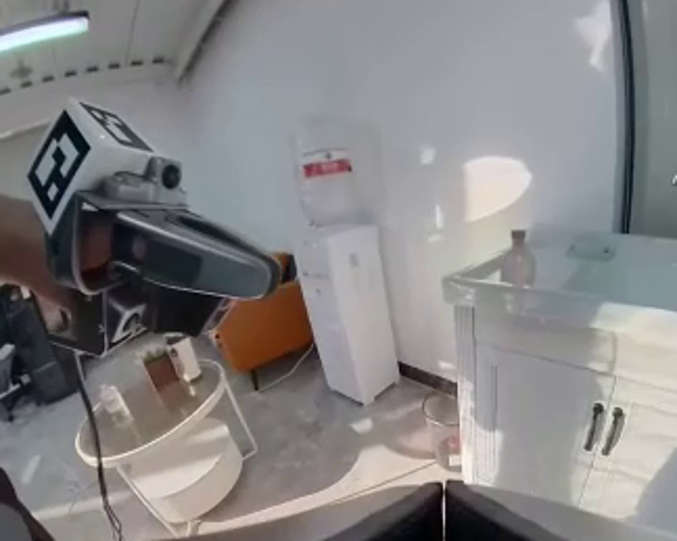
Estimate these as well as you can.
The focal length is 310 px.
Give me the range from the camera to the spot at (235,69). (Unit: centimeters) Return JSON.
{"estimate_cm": 232.3}

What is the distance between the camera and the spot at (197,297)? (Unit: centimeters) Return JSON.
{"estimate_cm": 24.1}

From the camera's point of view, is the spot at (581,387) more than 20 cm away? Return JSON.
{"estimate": true}

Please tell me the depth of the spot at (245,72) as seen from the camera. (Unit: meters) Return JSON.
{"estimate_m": 2.191}

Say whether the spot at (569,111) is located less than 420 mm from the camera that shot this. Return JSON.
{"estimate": false}

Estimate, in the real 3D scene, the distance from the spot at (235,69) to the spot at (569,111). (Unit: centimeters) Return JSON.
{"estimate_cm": 239.4}

